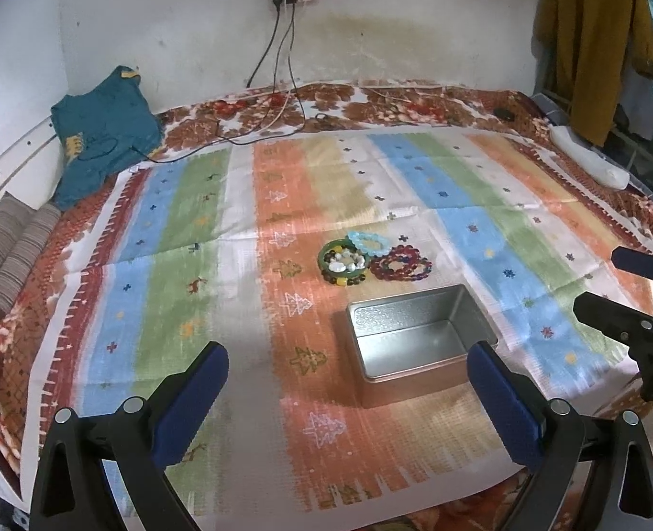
Q: 200 millimetres: is the striped mat at column 199, row 282 farther than that from the camera?
1. No 2. Yes
A: 2. Yes
Q: 600 millimetres: is the spot at column 144, row 308 farther than that from the camera?
1. Yes 2. No
A: 2. No
Q: In this picture, how far from the camera is the white bolster at column 585, row 155?
1. 1162 millimetres 2. 1907 millimetres 3. 708 millimetres 4. 431 millimetres
A: 3. 708 millimetres
Q: What distance is the spot at column 452, row 85 from the camera at?
1. 1019 millimetres 2. 345 millimetres 3. 495 millimetres 4. 710 millimetres
A: 1. 1019 millimetres
